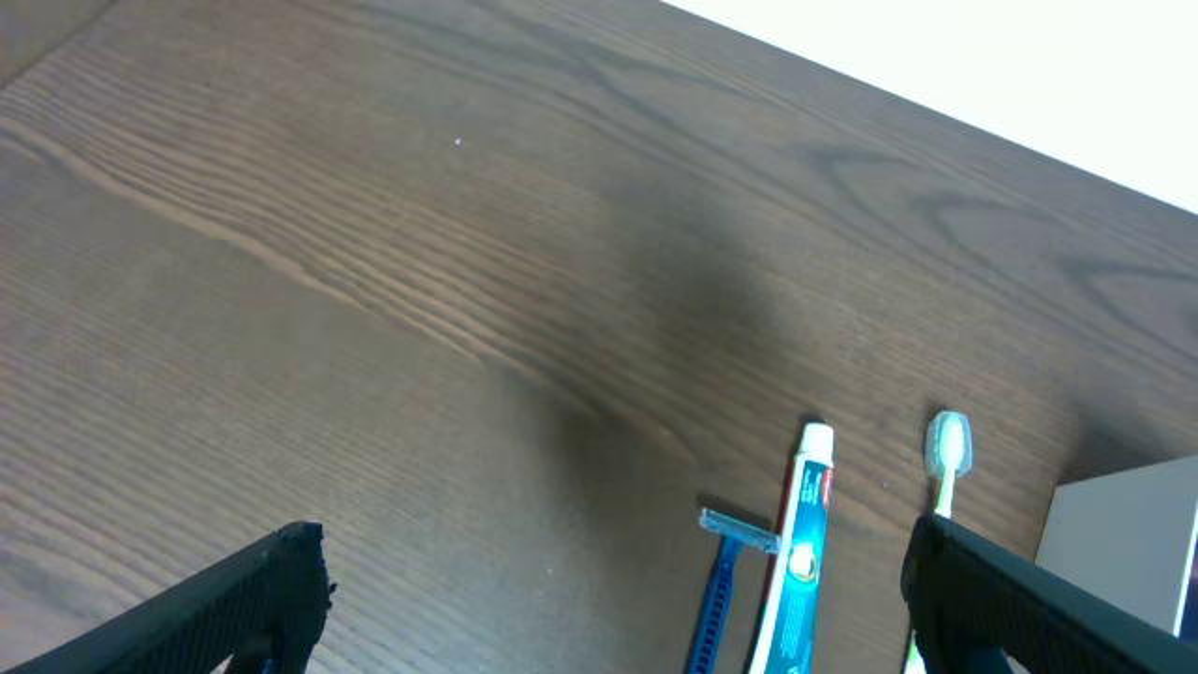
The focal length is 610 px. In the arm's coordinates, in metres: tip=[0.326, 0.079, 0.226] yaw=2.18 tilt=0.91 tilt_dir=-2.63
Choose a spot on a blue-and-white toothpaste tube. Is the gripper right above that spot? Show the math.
Blue-and-white toothpaste tube: pixel (809, 512)
Going straight down, the gripper lands at: (541, 603)
Error right in the image: about 0.139 m
Error up in the image: about 0.047 m
Image right, in the arm's axes = (cos(yaw), sin(yaw)) = (cos(2.18), sin(2.18)) = (-0.572, 0.820)
Image up, in the arm's axes = (-sin(yaw), cos(yaw)) = (-0.820, -0.572)
Move = error right * image right + error up * image up = 0.139 * (-0.572, 0.820) + 0.047 * (-0.820, -0.572) = (-0.118, 0.087) m
New position = tip + move = (0.326, 0.079) + (-0.118, 0.087) = (0.208, 0.166) m
Distance to move = sqrt((-0.118)^2 + 0.087^2) = 0.147 m
Lined up (within 0.02 m)? 0.147 >= 0.02, so no
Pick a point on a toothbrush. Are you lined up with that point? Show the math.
Toothbrush: pixel (949, 439)
Going straight down, the gripper lands at: (541, 603)
Error right in the image: about 0.227 m
Error up in the image: about 0.089 m
Image right, in the arm's axes = (cos(yaw), sin(yaw)) = (cos(2.18), sin(2.18)) = (-0.572, 0.820)
Image up, in the arm's axes = (-sin(yaw), cos(yaw)) = (-0.820, -0.572)
Move = error right * image right + error up * image up = 0.227 * (-0.572, 0.820) + 0.089 * (-0.820, -0.572) = (-0.203, 0.135) m
New position = tip + move = (0.326, 0.079) + (-0.203, 0.135) = (0.123, 0.214) m
Distance to move = sqrt((-0.203)^2 + 0.135^2) = 0.244 m
Lined up (within 0.02 m)? 0.244 >= 0.02, so no
